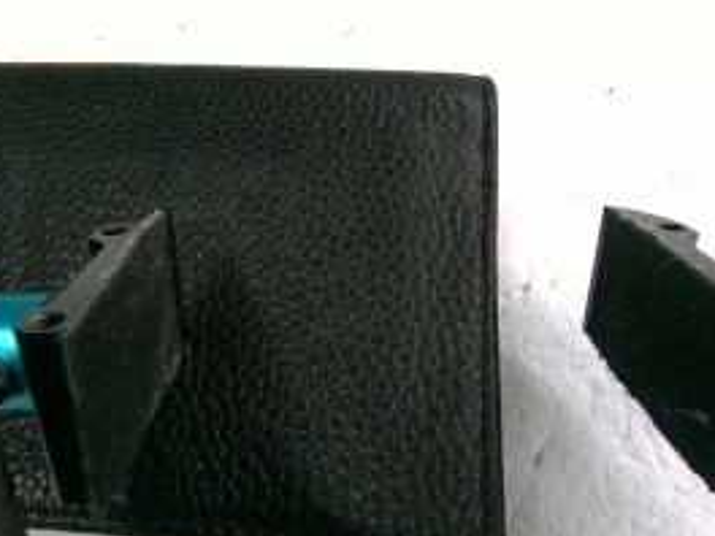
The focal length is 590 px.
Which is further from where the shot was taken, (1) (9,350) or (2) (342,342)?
(2) (342,342)

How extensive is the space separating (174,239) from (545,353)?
72 mm

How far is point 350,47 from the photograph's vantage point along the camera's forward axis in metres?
0.15

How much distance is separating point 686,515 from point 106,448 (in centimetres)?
9.4

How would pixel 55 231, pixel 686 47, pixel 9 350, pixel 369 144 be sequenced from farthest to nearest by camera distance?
pixel 686 47
pixel 369 144
pixel 55 231
pixel 9 350

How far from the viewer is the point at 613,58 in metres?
0.14

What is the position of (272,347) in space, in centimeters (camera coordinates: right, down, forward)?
(-1.3, 1.2, 9.0)

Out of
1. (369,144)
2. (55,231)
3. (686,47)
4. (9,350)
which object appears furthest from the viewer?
(686,47)

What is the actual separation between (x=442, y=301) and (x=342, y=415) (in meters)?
0.03

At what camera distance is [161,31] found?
6.10 inches

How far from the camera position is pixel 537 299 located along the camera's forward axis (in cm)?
11.9

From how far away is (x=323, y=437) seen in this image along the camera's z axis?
8.9 cm

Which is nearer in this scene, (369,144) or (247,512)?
(247,512)

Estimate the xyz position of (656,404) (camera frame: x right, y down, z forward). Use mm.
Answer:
(40, 18, 80)

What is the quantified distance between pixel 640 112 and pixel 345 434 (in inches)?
4.04

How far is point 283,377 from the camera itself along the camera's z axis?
86 millimetres

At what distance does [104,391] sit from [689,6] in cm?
16.3

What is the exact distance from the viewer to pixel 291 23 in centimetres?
15.4

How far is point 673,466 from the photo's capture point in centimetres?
10.4

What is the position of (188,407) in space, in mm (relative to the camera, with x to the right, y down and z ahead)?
(-24, 20, 83)

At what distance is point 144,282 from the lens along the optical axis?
77 millimetres

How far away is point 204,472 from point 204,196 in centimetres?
4.4

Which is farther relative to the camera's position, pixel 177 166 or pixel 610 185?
pixel 610 185
